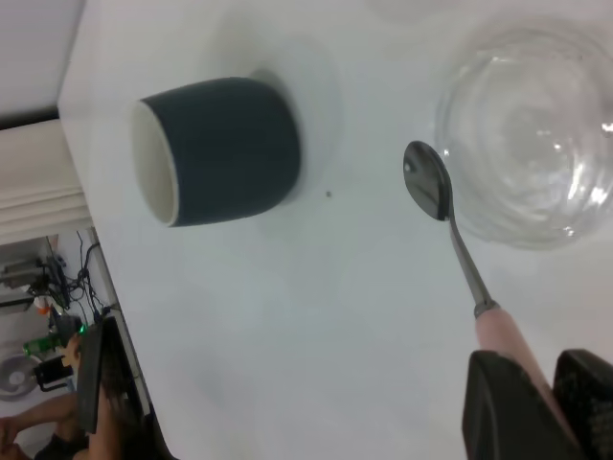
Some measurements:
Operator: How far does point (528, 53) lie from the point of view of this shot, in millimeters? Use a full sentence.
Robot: The z-distance from the camera to point (528, 53) is 233 millimetres.
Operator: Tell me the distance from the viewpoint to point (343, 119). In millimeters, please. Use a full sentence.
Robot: In this image, the depth of point (343, 119) is roughly 340 millimetres.
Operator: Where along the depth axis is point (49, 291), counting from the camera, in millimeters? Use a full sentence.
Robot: Point (49, 291) has a depth from the camera of 2056 millimetres.
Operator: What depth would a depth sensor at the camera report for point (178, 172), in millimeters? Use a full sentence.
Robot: The distance from the camera to point (178, 172) is 332 millimetres.
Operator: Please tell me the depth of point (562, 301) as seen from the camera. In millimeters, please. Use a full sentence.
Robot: From the viewpoint of this photo, point (562, 301) is 249 millimetres away.
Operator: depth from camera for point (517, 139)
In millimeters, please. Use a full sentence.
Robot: Point (517, 139) appears at a camera distance of 247 millimetres.
